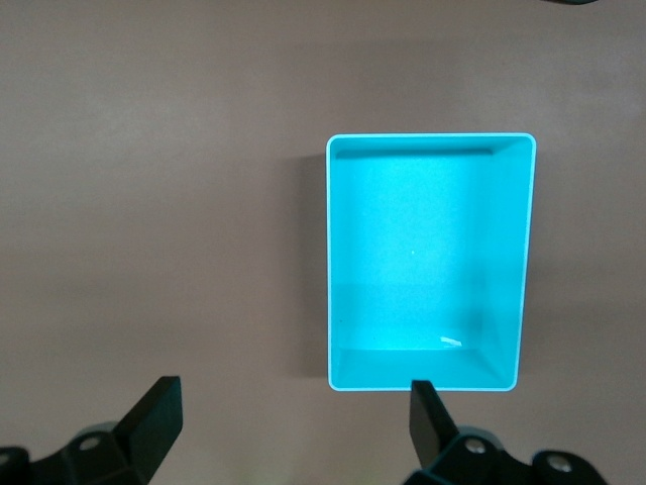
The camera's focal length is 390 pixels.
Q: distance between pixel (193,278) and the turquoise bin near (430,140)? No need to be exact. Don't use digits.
three hundred eighty-four millimetres
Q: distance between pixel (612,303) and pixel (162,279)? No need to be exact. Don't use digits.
six hundred sixty-four millimetres
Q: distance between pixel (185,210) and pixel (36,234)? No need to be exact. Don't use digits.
two hundred thirty-one millimetres
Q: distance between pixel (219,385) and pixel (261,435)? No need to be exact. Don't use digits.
one hundred seven millimetres
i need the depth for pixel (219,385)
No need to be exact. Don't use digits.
six hundred seven millimetres
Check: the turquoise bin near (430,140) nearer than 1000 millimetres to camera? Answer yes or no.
yes
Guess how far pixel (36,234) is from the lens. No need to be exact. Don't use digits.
five hundred seventy-seven millimetres
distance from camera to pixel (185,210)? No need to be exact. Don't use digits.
five hundred sixty-five millimetres
